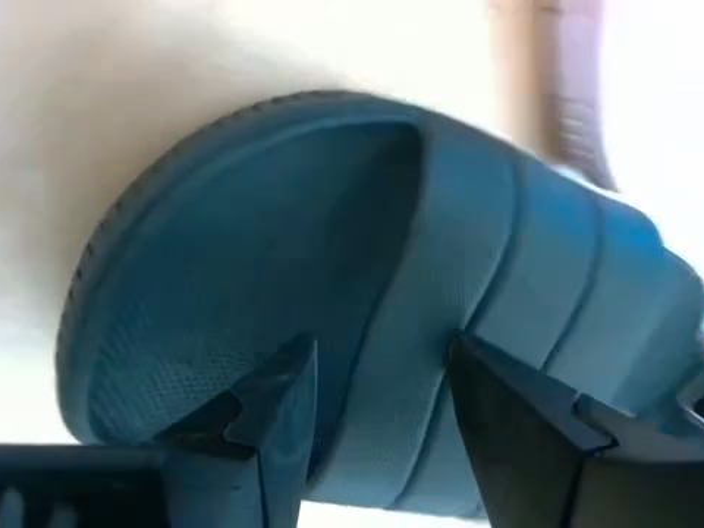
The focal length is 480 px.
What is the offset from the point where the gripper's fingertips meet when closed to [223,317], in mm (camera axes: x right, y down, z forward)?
(-35, -7, 2)

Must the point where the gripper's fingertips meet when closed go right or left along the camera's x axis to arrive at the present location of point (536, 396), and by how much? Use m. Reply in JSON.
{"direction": "right", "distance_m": 0.023}

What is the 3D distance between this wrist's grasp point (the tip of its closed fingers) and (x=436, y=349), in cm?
1.6

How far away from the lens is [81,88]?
0.089m

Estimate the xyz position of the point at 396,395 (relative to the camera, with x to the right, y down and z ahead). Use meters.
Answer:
(0.010, 0.031, 0.114)

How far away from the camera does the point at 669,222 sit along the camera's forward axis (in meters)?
0.233

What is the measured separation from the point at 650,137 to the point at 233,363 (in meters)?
0.180

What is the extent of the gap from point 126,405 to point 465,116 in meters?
0.122

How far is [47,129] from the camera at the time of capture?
8.9 cm

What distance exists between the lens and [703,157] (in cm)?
22.2

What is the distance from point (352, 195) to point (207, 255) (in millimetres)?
37

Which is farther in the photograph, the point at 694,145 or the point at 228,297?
the point at 694,145

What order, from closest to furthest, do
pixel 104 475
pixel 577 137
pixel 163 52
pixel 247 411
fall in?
pixel 104 475
pixel 247 411
pixel 163 52
pixel 577 137

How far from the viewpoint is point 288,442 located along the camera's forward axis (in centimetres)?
7.7

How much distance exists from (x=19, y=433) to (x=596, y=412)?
0.408 feet

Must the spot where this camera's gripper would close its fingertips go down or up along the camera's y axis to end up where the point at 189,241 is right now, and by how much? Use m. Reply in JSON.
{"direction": "up", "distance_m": 0.025}

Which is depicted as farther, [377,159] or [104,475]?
[377,159]

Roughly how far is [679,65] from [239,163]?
0.176 metres

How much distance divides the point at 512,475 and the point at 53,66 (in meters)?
0.108

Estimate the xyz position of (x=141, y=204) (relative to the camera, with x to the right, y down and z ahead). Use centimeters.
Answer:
(-4.3, -1.2, 9.6)

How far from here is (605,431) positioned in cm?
6.3

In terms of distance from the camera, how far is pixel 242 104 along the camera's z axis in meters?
0.107

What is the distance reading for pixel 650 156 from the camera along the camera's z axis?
197mm

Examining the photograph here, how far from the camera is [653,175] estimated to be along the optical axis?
0.206 m

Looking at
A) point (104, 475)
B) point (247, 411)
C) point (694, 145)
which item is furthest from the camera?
point (694, 145)

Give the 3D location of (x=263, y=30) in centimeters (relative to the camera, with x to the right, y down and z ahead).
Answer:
(-2.0, -5.1, 10.3)
